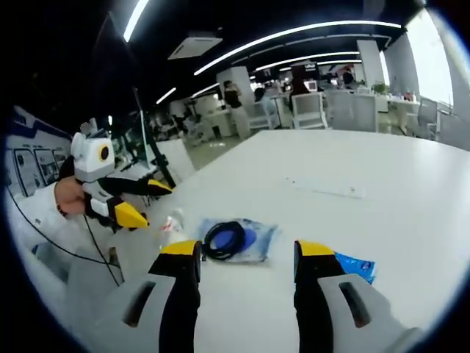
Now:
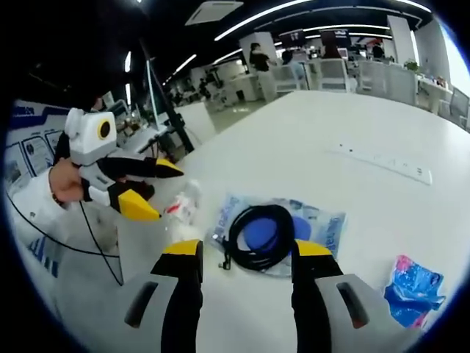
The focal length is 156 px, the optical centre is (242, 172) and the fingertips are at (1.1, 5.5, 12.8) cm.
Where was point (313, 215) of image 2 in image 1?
[257, 227]
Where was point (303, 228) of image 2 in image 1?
[251, 235]
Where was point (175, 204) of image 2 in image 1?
[167, 224]
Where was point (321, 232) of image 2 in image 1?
[262, 236]
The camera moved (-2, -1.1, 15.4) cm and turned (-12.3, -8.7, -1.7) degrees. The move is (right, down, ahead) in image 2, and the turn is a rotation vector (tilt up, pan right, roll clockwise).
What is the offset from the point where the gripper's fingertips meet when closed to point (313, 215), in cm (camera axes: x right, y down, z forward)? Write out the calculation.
Same point in image 1: (257, 227)
Lens distortion: too large to triangulate
Depth: about 22.0 cm
Right of the camera: about 11.1 cm
Down from the camera: about 6.8 cm
Offset = (right, down, depth) - fingertips = (11.1, 6.8, 22.0) - (1.1, 5.5, 12.8) = (10.0, 1.3, 9.2) cm
Between the fingers? no
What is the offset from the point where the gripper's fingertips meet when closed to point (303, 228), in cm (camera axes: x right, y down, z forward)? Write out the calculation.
Same point in image 1: (251, 235)
Lens distortion: too large to triangulate
Depth: about 20.8 cm
Right of the camera: about 9.0 cm
Down from the camera: about 8.3 cm
Offset = (right, down, depth) - fingertips = (9.0, 8.3, 20.8) - (1.1, 5.5, 12.8) = (7.9, 2.8, 8.0) cm
Between the fingers? no
